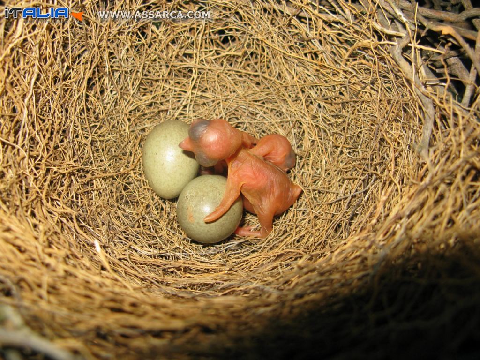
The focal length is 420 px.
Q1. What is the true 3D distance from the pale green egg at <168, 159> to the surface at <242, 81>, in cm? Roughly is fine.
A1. 5

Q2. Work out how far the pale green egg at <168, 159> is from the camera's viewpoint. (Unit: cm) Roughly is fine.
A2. 14

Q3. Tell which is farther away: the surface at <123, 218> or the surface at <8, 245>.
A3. surface at <123, 218>

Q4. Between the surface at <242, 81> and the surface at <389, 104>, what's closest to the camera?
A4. surface at <389, 104>

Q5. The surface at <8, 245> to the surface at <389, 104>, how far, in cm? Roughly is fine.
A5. 12

